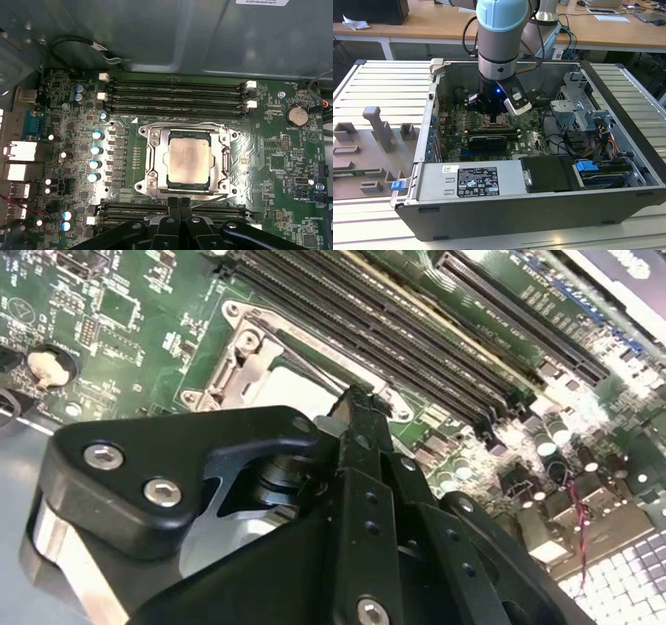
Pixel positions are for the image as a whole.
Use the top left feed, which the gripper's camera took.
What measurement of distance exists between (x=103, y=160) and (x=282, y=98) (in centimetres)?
19.9

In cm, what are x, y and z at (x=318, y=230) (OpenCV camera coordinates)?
(15.0, 10.1, 20.0)

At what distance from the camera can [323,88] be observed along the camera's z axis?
23.7 cm

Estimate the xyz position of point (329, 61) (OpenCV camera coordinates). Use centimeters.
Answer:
(14.7, -5.9, 18.2)

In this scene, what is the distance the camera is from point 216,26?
145mm

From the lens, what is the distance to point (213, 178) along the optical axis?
198 millimetres

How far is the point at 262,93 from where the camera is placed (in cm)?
22.1

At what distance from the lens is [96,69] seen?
222mm

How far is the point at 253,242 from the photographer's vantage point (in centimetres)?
9.6

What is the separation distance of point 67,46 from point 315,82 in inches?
9.69

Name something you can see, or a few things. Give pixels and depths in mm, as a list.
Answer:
- green motherboard [62,103]: 215 mm
- cpu cover [224,156]: 204 mm

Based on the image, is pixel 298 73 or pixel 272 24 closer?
pixel 272 24

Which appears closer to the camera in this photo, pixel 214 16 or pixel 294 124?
pixel 214 16

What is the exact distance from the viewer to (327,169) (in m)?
0.204

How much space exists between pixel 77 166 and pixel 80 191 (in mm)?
24

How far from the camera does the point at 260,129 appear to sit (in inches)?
8.44

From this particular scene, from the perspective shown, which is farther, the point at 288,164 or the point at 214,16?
the point at 288,164

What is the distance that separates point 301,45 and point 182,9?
0.101 m
